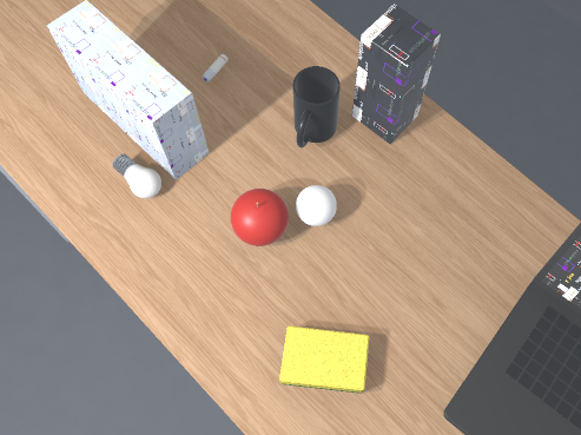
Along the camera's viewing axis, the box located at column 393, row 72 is 0.82 m out.
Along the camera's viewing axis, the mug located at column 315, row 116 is 0.90 m out.
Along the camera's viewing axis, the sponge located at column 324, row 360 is 0.82 m out.
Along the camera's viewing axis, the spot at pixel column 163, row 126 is 0.83 m out.
